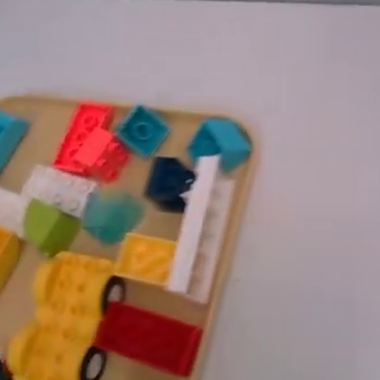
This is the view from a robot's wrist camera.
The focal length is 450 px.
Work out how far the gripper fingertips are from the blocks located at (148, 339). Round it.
21 cm.
